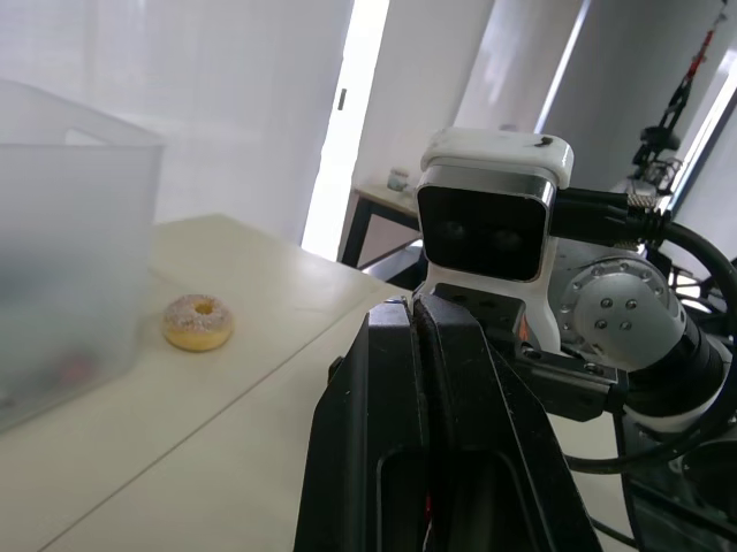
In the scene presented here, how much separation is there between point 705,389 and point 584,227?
0.563ft

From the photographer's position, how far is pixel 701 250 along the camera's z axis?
0.141m

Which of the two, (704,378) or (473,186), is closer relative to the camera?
(473,186)

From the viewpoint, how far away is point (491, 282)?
0.167m

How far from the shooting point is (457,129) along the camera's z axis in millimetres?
151

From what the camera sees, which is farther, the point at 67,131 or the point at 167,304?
the point at 167,304

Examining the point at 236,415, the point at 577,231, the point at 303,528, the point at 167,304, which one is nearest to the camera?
the point at 303,528

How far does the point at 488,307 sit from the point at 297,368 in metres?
0.378

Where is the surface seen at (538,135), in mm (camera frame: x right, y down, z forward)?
(53, -45, 142)

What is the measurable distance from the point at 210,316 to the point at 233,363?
0.059 metres

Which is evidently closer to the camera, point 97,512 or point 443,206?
point 443,206

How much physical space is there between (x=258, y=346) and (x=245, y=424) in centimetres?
12.7

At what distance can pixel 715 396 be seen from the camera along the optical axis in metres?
0.239

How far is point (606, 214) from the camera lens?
0.433ft

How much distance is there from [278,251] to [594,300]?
2.121 ft

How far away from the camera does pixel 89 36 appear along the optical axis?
2.221ft

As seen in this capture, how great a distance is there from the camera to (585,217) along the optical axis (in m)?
0.135

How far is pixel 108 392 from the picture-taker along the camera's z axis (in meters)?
0.402

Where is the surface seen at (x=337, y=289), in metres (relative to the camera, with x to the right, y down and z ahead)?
(-0.052, 0.021, 0.736)

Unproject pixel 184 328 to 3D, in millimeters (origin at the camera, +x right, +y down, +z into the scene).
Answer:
(-196, 55, 479)

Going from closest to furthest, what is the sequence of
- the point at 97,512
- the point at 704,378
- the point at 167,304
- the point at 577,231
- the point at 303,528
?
the point at 303,528, the point at 577,231, the point at 704,378, the point at 97,512, the point at 167,304

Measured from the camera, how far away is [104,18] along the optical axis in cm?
68.5

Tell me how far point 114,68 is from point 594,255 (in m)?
0.795
